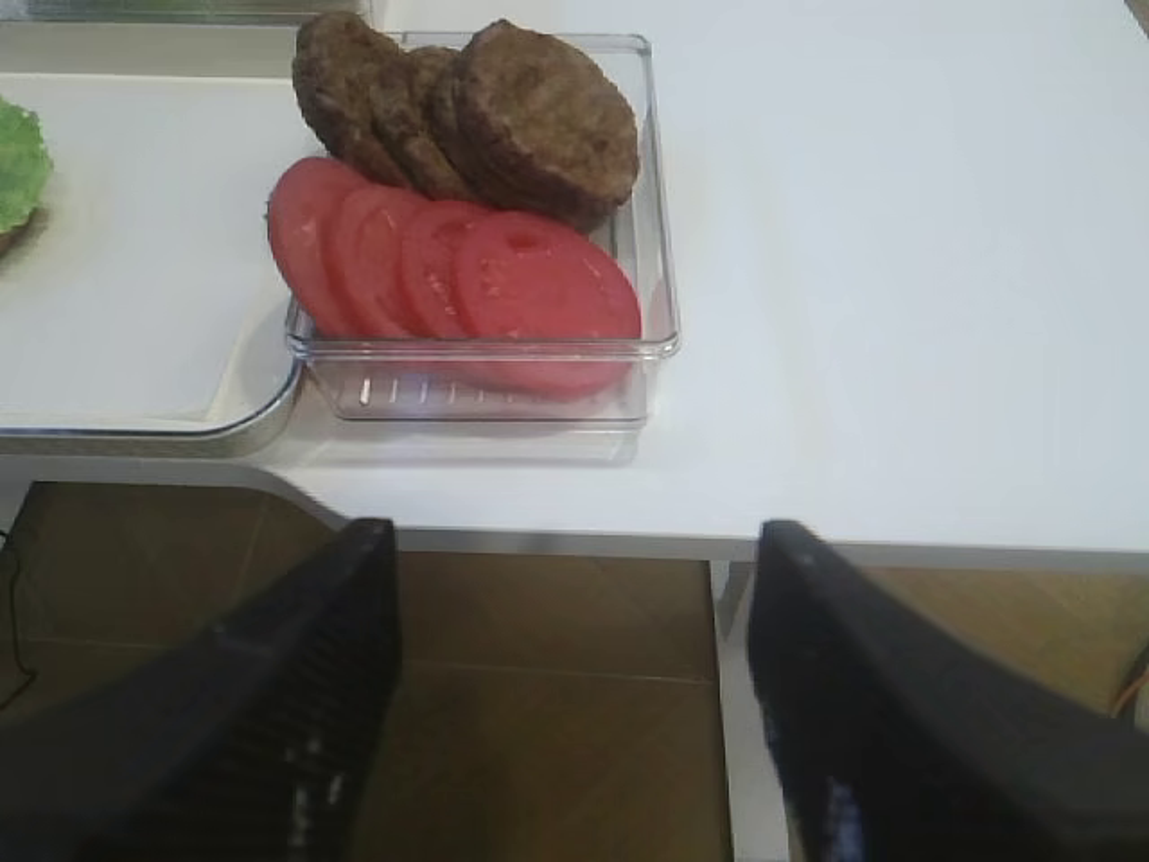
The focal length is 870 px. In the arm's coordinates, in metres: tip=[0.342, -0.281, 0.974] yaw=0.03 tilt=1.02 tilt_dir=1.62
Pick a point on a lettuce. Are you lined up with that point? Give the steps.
Lettuce: pixel (26, 162)
Where the gripper would land if lowered straight down: (596, 825)
Error right in the picture ≈ -0.236 m
Error up in the picture ≈ 0.253 m
Picture right, in the arm's axes = (cos(yaw), sin(yaw)) = (cos(0.03), sin(0.03)) = (1.000, 0.030)
Picture up, in the arm's axes = (-sin(yaw), cos(yaw)) = (-0.030, 1.000)
Move = error right × picture right + error up × picture up = -0.236 × (1.000, 0.030) + 0.253 × (-0.030, 1.000) = (-0.244, 0.246) m
Goal = tip + move = (0.342, -0.281) + (-0.244, 0.246) = (0.098, -0.035) m
Distance to move = √((-0.244)² + 0.246²) = 0.346 m
Lined up (within 0.02 m)? 0.346 ≥ 0.02, so no
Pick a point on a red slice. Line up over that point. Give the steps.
Red slice: pixel (313, 187)
Where the gripper would land if lowered straight down: (596, 825)
Error right in the picture ≈ -0.097 m
Error up in the picture ≈ 0.199 m
Picture right, in the arm's axes = (cos(yaw), sin(yaw)) = (cos(0.03), sin(0.03)) = (1.000, 0.030)
Picture up, in the arm's axes = (-sin(yaw), cos(yaw)) = (-0.030, 1.000)
Move = error right × picture right + error up × picture up = -0.097 × (1.000, 0.030) + 0.199 × (-0.030, 1.000) = (-0.103, 0.196) m
Goal = tip + move = (0.342, -0.281) + (-0.103, 0.196) = (0.239, -0.085) m
Distance to move = √((-0.103)² + 0.196²) = 0.221 m
Lined up before moving (within 0.02 m)? 0.221 ≥ 0.02, so no
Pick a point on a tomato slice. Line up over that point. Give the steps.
Tomato slice: pixel (365, 232)
Where the gripper would land if lowered straight down: (596, 825)
Error right in the picture ≈ -0.080 m
Error up in the picture ≈ 0.189 m
Picture right, in the arm's axes = (cos(yaw), sin(yaw)) = (cos(0.03), sin(0.03)) = (1.000, 0.030)
Picture up, in the arm's axes = (-sin(yaw), cos(yaw)) = (-0.030, 1.000)
Move = error right × picture right + error up × picture up = -0.080 × (1.000, 0.030) + 0.189 × (-0.030, 1.000) = (-0.086, 0.187) m
Goal = tip + move = (0.342, -0.281) + (-0.086, 0.187) = (0.256, -0.094) m
Distance to move = √((-0.086)² + 0.187²) = 0.206 m
Lined up before moving (within 0.02 m)? 0.206 ≥ 0.02, so no
